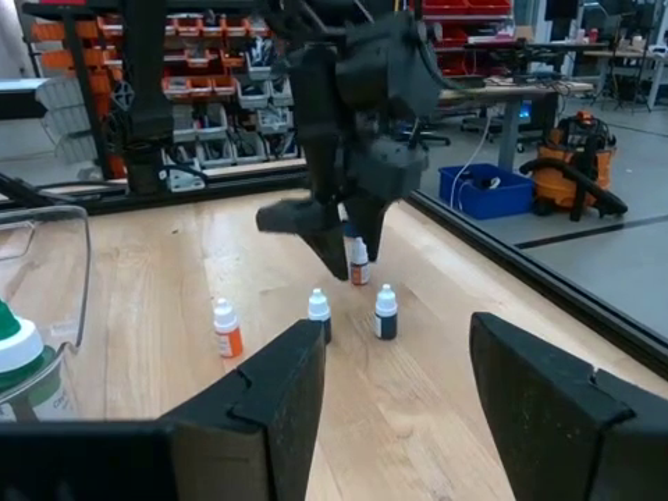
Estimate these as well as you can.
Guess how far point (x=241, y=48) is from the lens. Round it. about 2.37 m
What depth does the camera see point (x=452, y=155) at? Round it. about 4.17 m
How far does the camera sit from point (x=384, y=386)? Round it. about 0.32 m
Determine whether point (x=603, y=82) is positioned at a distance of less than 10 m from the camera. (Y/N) Y
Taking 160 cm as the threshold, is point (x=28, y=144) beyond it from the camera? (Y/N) Y
